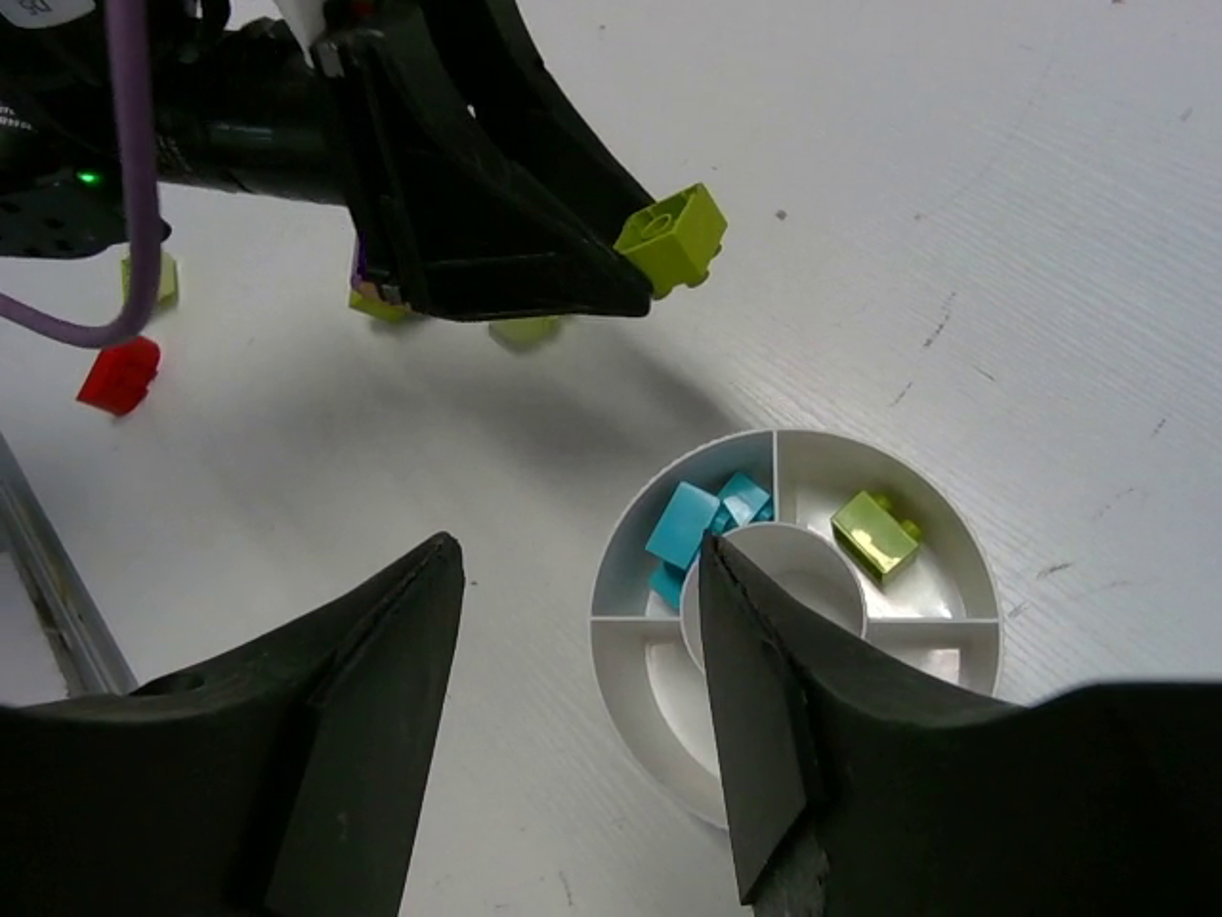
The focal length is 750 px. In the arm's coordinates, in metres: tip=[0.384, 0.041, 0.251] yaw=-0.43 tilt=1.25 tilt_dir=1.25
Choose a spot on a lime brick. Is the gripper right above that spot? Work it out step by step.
Lime brick: pixel (673, 237)
Spot straight below the gripper: (746, 663)
Gap right in the image ≈ 0.006 m, after correcting for the viewing angle (in raw pixels, the point is left of the landing spot)
Gap up in the image ≈ 0.121 m
Image right, in the arm's axes = (cos(yaw), sin(yaw)) = (cos(-0.43), sin(-0.43)) = (0.909, -0.417)
Image up, in the arm's axes = (-sin(yaw), cos(yaw)) = (0.417, 0.909)
Move = gap right × image right + gap up × image up = 0.006 × (0.909, -0.417) + 0.121 × (0.417, 0.909) = (0.056, 0.107) m
Goal = tip + move = (0.384, 0.041) + (0.056, 0.107) = (0.440, 0.148) m
Length of the move = √(0.056² + 0.107²) = 0.121 m
Lined up (within 0.02 m)? 0.121 ≥ 0.02, so no
